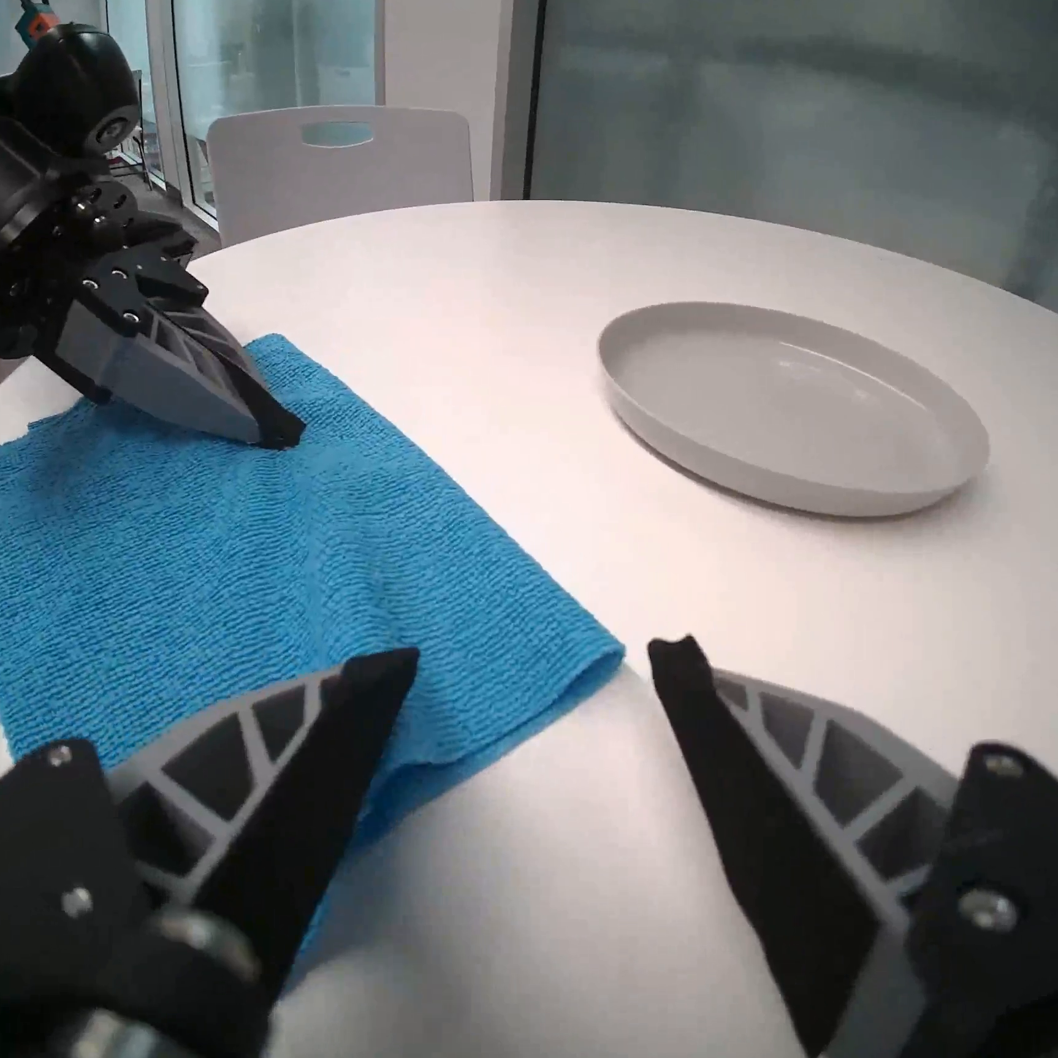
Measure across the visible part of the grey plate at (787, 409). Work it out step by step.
Physical size ≈ 17.6 cm
Edge pixels: (601, 358), (985, 463)
Size in pixels = √((985 - 601)² + (463 - 358)²) = 398 px
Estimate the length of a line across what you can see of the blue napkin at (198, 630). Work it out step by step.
Physical size ≈ 14.8 cm
Edge pixels: (12, 753), (442, 471)
Size in pixels = √((442 - 12)² + (753 - 471)²) = 514 px
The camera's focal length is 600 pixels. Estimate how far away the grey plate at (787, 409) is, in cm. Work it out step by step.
Depth = focal length × physical size / size in pixels = 600 × 17.6 / 398 = 26.5 cm
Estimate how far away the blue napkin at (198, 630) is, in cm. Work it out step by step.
Depth = focal length × physical size / size in pixels = 600 × 14.8 / 514 = 17.3 cm
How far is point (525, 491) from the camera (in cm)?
22.1
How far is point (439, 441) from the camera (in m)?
0.24
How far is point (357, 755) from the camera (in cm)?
9.6
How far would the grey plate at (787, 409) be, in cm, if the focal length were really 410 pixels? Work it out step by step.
Depth = focal length × physical size / size in pixels = 410 × 17.6 / 398 = 18.1 cm
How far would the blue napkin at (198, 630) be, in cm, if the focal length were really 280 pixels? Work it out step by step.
Depth = focal length × physical size / size in pixels = 280 × 14.8 / 514 = 8.1 cm
